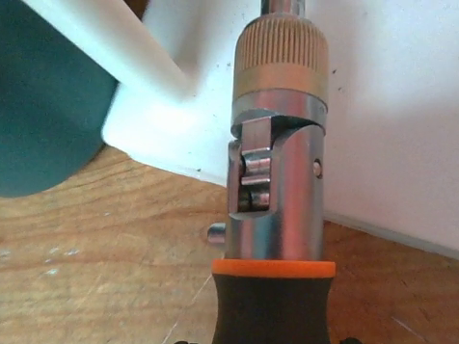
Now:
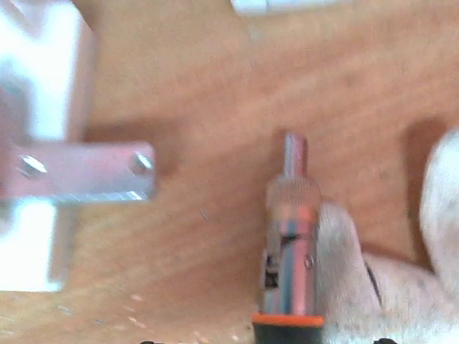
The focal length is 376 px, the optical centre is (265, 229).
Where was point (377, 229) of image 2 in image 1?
out of view
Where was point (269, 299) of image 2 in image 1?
moved
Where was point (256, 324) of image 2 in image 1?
moved
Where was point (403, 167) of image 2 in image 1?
out of view
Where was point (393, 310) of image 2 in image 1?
out of view
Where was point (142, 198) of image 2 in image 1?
out of view
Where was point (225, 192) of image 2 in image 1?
out of view
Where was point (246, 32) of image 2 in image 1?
out of view
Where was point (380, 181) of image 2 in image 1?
out of view
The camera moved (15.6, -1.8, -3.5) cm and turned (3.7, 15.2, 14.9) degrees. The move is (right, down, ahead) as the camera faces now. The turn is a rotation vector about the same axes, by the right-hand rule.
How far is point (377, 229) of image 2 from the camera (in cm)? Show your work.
Same point in image 1: out of view, so can't triangulate
Depth by eye: about 16.1 cm
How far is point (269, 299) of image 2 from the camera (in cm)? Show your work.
Same point in image 1: it moved, so can't triangulate
Depth by eye: about 13.5 cm
